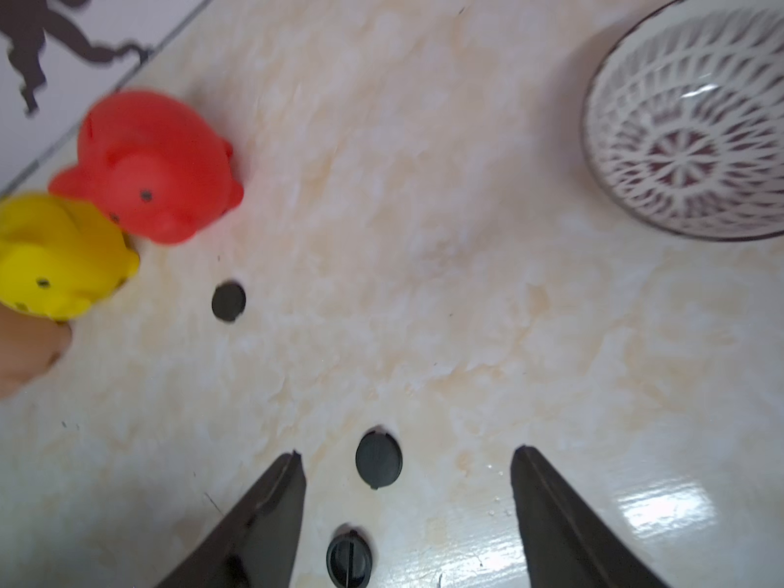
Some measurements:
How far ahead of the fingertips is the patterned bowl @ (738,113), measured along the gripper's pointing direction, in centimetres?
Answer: 13.9 centimetres more.
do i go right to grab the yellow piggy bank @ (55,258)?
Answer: No.
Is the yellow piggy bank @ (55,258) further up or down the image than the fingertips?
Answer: In the image, the yellow piggy bank @ (55,258) appears further up.
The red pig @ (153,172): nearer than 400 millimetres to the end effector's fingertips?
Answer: Yes.
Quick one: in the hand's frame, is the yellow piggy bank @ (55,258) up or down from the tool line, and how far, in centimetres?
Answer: Go 2.5 centimetres down.
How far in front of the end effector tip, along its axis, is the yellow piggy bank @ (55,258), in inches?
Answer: Around 8.1 inches to go.
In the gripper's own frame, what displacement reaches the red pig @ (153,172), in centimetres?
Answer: The gripper should go 19.3 centimetres left, 4.7 centimetres up and 19.1 centimetres forward.
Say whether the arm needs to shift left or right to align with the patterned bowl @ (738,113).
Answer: The answer is right.
